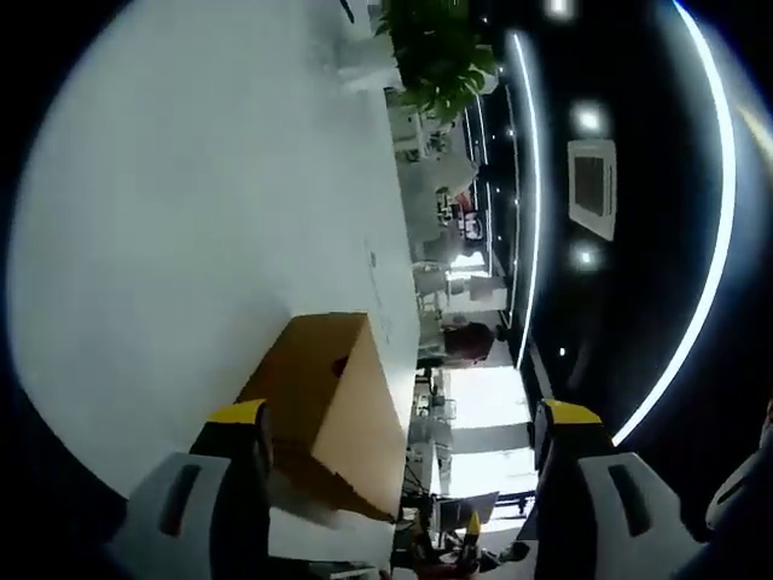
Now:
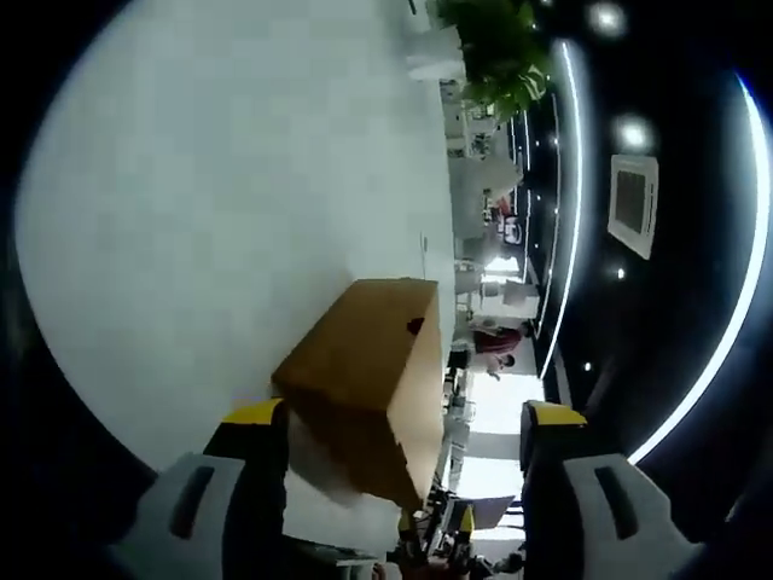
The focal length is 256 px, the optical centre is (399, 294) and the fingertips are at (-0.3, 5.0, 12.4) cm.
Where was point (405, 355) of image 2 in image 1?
[329, 398]
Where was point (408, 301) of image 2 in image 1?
[336, 338]
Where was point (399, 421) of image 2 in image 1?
[330, 454]
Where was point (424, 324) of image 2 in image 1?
[350, 361]
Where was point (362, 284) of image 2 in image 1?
[297, 321]
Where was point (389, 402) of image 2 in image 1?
[313, 444]
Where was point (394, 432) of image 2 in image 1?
[327, 465]
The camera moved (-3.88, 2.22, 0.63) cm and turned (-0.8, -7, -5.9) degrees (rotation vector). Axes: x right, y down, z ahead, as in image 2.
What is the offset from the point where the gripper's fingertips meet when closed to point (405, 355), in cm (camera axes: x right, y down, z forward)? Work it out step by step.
Same point in image 1: (329, 398)
Lens distortion: too large to triangulate
Depth ≈ 17.1 cm
Right of the camera = (x - centre x) * depth / focal length = (405 - 399) * 17.1 / 256 = 0.4 cm
Down from the camera = (y - centre y) * depth / focal length = (355 - 294) * 17.1 / 256 = 4.1 cm
From the fingertips = (right, down, depth) - fingertips = (0.4, 4.1, 17.1) - (-0.3, 5.0, 12.4) = (0.7, -0.9, 4.7) cm
Would closing now pinch that exact spot? no
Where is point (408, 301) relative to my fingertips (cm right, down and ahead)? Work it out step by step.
Same point in image 1: (336, 338)
Lens distortion: small
Corrected for the turn = (336, 338) rotated by (0.8, 7, 5.9) degrees = (365, 328)
Disparity in x = 365 - 408 = -43 px
Pixels from centre = 365 - 399 = -34 px
Depth = (focal length * move right - pixels from centre * move ahead) / disparity = (256 * (-3.88) - (-34) * 0.63) / (-43) = (-993.28 - (-21.42)) / (-43) = -971.86 / (-43) = 22.6 cm
Right of the camera = (x - centre x) * depth / focal length = (408 - 399) * 22.6 / 256 = 0.8 cm
Down from the camera = (y - centre y) * depth / focal length = (301 - 294) * 22.6 / 256 = 0.6 cm
From the fingertips = (right, down, depth) - fingertips = (0.8, 0.6, 22.6) - (-0.3, 5.0, 12.4) = (1.1, -4.4, 10.2) cm
Would closing now pinch that exact spot? no
